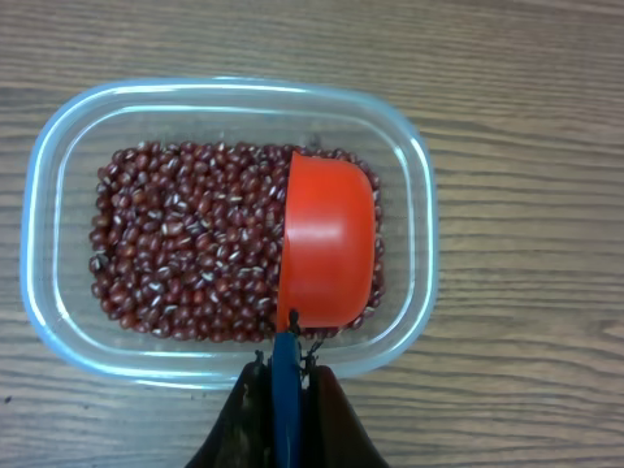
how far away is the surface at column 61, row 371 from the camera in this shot 21.3 cm
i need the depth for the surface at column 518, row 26 27.1 cm
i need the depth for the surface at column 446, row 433 23.8 cm
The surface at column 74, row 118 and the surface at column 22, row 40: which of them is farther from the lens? the surface at column 22, row 40
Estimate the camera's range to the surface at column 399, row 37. 25.9 cm
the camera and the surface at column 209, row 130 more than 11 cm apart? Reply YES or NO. YES
